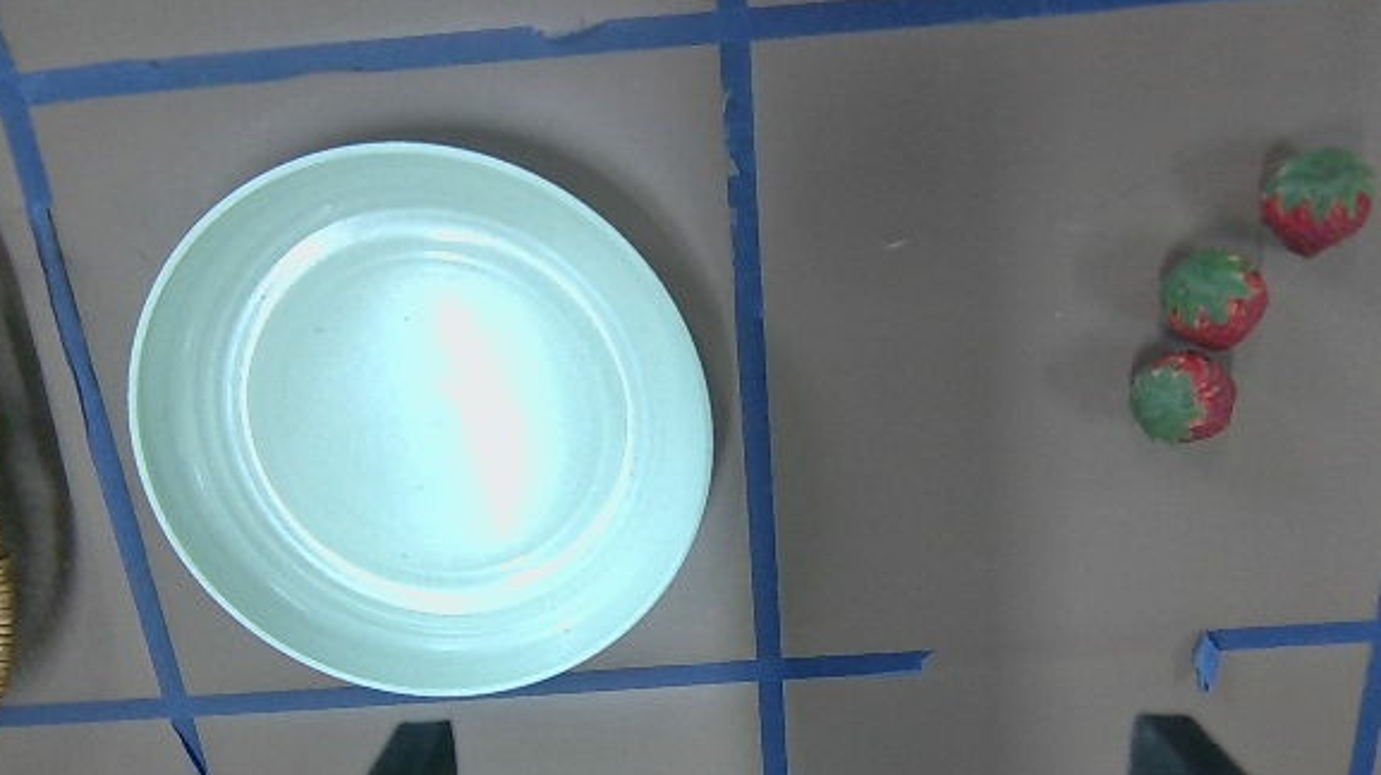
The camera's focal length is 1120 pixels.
[request] Which of the plate at <422, 422> or the strawberry at <1317, 199> would throw a shadow covering less area if both stood equally far from a single light?
(A) the strawberry (B) the plate
[reply] A
[request] If the strawberry at <1317, 199> were pushed sideways toward the image's nearest edge, would it go right or left?
(A) right (B) left
[reply] A
[request] Centered and lined up on top of the strawberry at <1317, 199>, would the plate at <422, 422> extend past both ends of it?
(A) yes (B) no
[reply] A
[request] If this photo were cropped to just its right half, would most of the strawberry at <1317, 199> survive the crop?
(A) no (B) yes
[reply] B
